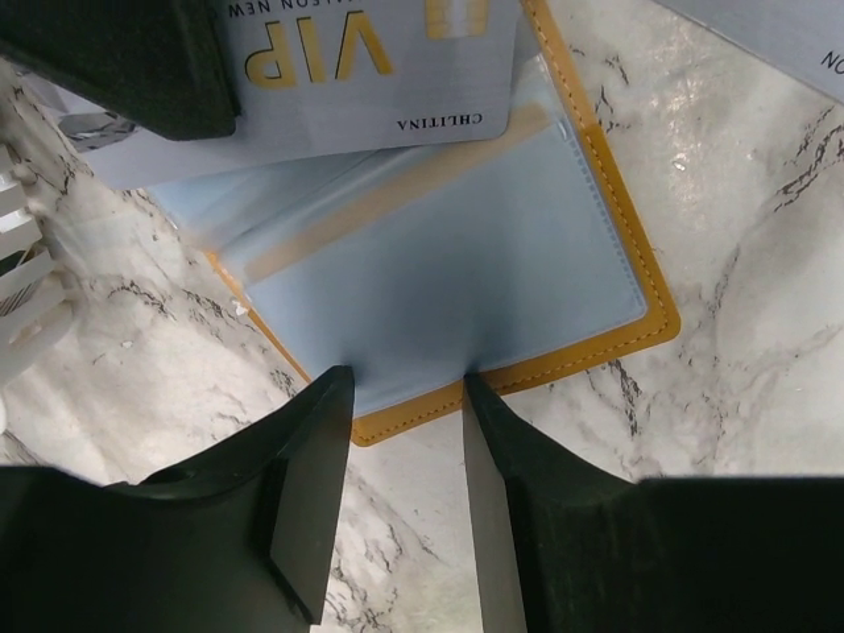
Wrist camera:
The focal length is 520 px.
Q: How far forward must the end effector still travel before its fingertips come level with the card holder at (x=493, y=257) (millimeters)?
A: Approximately 14 millimeters.
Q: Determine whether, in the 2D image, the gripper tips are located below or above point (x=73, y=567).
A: In the 2D image, the gripper tips are above point (x=73, y=567).
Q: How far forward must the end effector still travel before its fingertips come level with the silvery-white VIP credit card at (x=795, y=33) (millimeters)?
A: Approximately 27 millimeters.
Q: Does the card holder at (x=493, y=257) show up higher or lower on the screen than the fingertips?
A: In the image, the card holder at (x=493, y=257) appears higher than the fingertips.
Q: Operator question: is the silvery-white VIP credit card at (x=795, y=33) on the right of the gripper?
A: yep
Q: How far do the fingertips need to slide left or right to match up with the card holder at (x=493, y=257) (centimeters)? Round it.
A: Close to 2 centimeters to the right.
